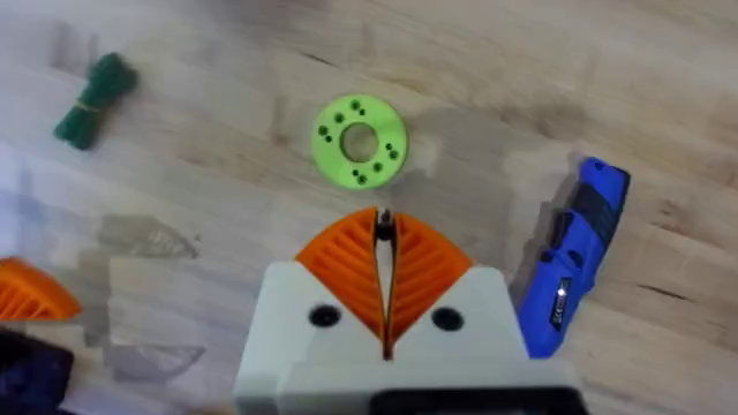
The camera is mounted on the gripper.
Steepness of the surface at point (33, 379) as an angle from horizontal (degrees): 8°
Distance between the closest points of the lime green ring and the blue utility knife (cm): 15.1 cm
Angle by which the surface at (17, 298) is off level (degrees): 6°
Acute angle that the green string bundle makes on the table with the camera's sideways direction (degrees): 49°
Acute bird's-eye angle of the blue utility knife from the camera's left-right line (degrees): 69°
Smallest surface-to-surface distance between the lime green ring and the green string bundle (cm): 18.4 cm
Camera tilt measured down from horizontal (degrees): 79°
